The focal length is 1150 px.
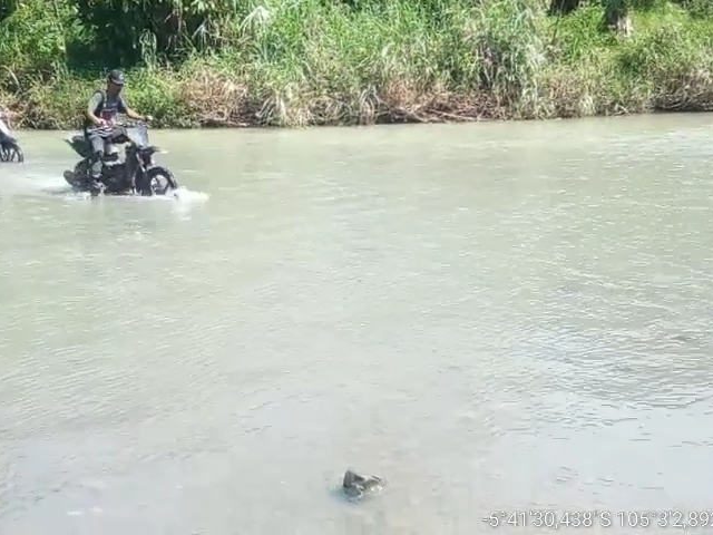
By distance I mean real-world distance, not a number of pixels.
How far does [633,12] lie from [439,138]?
1056 cm

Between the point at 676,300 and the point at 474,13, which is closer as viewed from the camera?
the point at 676,300

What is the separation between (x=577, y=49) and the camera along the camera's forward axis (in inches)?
805

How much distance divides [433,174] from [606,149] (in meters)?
3.27

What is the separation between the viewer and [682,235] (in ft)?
30.4

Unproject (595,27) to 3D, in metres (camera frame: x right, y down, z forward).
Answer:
(4.64, -4.66, 22.40)

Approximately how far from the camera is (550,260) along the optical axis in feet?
27.7

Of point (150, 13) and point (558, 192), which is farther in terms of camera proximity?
point (150, 13)

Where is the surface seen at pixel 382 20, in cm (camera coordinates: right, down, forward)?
(47, -444, 2069)

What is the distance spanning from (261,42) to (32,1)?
5879mm

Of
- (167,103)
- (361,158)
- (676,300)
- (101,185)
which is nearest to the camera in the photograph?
(676,300)

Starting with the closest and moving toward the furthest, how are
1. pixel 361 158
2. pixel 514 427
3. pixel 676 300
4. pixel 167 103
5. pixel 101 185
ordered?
pixel 514 427 < pixel 676 300 < pixel 101 185 < pixel 361 158 < pixel 167 103

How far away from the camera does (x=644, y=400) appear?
5.48 metres

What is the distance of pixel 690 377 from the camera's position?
19.1 feet

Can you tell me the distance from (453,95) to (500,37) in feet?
4.24

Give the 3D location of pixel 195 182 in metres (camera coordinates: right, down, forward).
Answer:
(-1.76, -0.93, 12.54)

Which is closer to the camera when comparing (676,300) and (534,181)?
(676,300)

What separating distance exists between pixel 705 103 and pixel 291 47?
7.31m

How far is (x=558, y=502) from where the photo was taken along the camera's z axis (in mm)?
4396

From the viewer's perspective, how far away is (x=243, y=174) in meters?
13.1

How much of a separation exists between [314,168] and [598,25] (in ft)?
37.5

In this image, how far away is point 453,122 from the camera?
62.4 feet

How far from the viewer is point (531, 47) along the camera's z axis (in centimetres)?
1943
